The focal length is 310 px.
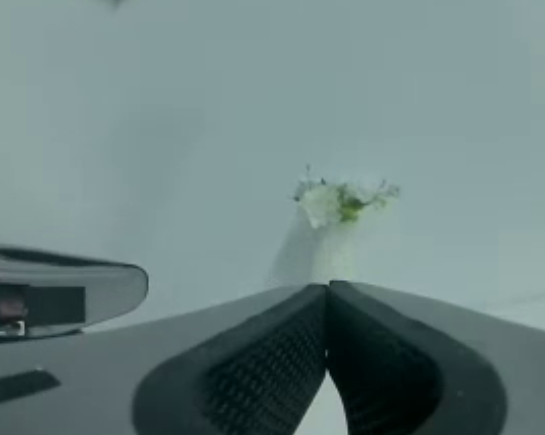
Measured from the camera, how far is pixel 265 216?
0.684 meters

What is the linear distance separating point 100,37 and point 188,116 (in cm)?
40.7

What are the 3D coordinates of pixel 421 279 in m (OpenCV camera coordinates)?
(0.301, 0.140, 0.601)

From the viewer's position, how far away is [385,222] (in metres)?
0.609

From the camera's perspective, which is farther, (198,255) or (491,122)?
(198,255)

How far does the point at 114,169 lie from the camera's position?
0.804 m

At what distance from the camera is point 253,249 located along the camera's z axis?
0.703 m

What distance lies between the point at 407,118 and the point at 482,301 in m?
0.424

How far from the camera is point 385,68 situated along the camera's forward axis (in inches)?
21.99

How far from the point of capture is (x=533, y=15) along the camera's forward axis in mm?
427

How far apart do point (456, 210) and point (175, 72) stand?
73.2 centimetres

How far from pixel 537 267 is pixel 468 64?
0.468 m

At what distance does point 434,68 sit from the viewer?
20.71 inches

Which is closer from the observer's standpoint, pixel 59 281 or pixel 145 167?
pixel 59 281

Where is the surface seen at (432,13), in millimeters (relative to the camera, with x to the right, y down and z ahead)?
(340, -434, 505)

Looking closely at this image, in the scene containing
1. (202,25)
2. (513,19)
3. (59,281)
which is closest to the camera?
(59,281)

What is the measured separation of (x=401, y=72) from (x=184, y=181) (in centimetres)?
55.7

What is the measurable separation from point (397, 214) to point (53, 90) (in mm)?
866

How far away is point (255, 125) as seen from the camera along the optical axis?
66.4 centimetres

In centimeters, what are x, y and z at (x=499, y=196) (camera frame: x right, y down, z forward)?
(45.7, -2.2, 52.6)

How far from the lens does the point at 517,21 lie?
0.444 m

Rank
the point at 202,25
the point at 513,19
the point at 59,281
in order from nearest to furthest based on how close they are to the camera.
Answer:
1. the point at 59,281
2. the point at 513,19
3. the point at 202,25

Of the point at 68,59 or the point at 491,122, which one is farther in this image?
the point at 68,59
